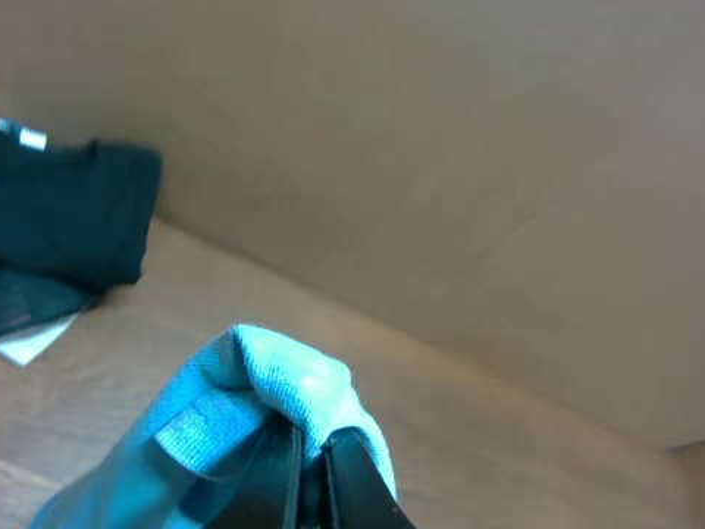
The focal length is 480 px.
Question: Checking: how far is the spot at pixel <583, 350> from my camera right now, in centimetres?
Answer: 79.6 centimetres

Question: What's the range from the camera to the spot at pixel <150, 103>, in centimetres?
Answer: 56.4 centimetres

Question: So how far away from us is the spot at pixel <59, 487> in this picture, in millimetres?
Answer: 477 millimetres

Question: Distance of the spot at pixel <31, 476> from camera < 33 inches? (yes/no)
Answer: yes

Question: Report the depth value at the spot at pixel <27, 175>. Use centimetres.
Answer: 49.5 centimetres

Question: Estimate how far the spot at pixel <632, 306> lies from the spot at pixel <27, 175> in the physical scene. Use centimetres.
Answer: 79.3 centimetres

